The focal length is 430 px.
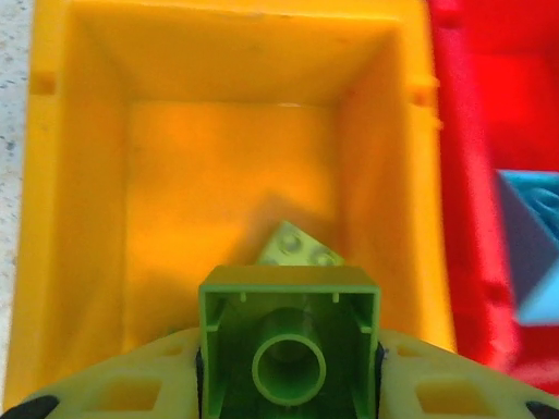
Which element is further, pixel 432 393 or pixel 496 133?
pixel 496 133

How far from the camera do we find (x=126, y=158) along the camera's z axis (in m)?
0.186

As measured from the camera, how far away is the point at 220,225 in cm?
19.2

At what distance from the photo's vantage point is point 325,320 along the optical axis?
0.083 metres

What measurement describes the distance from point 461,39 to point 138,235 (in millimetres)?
147

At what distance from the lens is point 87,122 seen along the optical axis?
139 millimetres

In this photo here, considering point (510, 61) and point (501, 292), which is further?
point (510, 61)

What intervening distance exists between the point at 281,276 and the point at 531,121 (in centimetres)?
20.3

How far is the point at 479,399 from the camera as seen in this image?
6.4cm

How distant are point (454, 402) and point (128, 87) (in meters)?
0.162

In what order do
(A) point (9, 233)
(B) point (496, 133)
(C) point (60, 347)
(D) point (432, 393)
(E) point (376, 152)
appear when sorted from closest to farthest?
(D) point (432, 393), (C) point (60, 347), (E) point (376, 152), (A) point (9, 233), (B) point (496, 133)

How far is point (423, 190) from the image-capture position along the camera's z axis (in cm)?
12.8

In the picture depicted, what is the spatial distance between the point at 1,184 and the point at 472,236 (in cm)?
18.9

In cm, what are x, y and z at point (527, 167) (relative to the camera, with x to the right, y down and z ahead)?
(13.0, -2.2, 21.8)

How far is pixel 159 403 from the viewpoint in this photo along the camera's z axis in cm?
6.2

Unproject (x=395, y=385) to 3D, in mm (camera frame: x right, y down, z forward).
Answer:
(18, 27, 66)

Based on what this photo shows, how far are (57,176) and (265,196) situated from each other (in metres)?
0.096

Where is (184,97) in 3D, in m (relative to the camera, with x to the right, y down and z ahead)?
(-0.042, -0.050, 0.189)

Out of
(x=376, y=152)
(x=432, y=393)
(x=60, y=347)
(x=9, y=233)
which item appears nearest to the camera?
(x=432, y=393)

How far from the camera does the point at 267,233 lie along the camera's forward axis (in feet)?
0.637

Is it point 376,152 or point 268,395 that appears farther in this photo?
point 376,152

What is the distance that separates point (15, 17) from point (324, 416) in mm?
214

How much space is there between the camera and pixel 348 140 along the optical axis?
0.189 m
